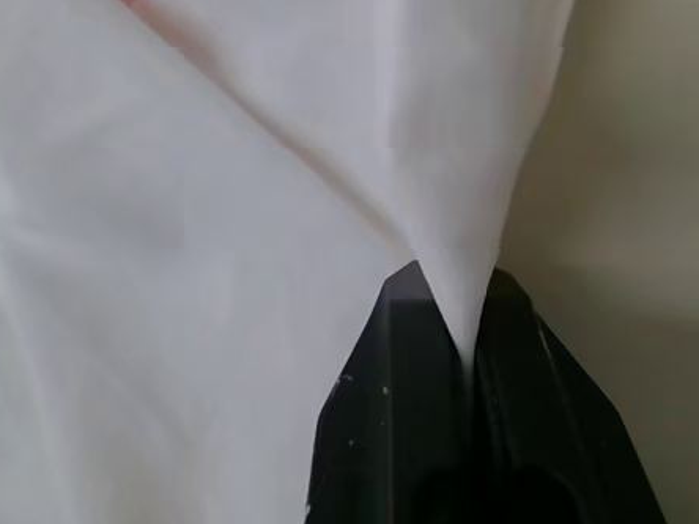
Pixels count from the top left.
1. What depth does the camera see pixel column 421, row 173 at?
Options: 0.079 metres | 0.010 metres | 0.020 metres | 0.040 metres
0.079 metres
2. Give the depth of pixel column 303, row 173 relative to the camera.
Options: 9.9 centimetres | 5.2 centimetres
9.9 centimetres
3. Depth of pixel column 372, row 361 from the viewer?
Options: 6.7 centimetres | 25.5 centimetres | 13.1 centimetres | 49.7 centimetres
6.7 centimetres
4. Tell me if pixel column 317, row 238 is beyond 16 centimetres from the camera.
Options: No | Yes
No
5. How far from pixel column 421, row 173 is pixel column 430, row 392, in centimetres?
2.9 centimetres
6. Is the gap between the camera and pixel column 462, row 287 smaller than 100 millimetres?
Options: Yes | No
Yes
